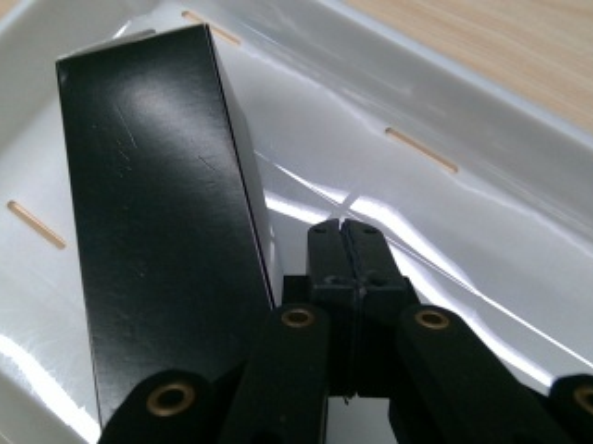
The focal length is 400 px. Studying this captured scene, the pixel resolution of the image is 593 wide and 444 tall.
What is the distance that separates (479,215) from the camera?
0.158 m

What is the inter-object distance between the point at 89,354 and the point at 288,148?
0.375 ft

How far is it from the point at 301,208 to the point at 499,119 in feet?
0.264

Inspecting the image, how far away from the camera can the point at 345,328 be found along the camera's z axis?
7.7cm

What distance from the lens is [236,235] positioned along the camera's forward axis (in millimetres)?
109

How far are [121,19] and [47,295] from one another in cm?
13.3

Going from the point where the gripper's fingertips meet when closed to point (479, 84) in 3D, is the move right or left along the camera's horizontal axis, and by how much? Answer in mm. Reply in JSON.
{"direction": "right", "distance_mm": 52}

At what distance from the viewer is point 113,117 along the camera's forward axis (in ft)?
0.392

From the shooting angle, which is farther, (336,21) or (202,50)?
(336,21)

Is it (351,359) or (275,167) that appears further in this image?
(275,167)

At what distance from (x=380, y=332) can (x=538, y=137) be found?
0.340 feet

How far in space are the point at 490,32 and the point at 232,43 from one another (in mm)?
116

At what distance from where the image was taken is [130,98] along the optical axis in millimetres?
120

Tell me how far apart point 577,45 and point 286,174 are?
13.8 cm

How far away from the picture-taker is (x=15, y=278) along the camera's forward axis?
0.168 m

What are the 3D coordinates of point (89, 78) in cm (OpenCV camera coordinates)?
(-6.3, -4.4, 12.3)

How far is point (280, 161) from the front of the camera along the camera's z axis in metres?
0.171

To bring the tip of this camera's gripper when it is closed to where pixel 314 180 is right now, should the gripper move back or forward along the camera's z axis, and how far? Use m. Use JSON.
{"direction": "forward", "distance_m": 0.056}

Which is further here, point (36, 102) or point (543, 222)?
point (36, 102)

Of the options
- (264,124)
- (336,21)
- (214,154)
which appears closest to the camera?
(214,154)

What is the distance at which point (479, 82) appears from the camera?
0.444 feet

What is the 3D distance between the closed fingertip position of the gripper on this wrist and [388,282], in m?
0.036

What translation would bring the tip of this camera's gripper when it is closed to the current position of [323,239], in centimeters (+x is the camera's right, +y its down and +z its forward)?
(-0.4, -0.2, -1.6)

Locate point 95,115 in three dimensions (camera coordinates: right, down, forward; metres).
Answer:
(-0.060, -0.032, 0.120)

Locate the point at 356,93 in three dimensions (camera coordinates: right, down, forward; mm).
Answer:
(26, -56, 175)

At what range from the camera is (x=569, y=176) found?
0.143m

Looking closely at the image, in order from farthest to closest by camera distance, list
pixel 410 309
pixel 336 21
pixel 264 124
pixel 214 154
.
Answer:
pixel 264 124 → pixel 336 21 → pixel 214 154 → pixel 410 309
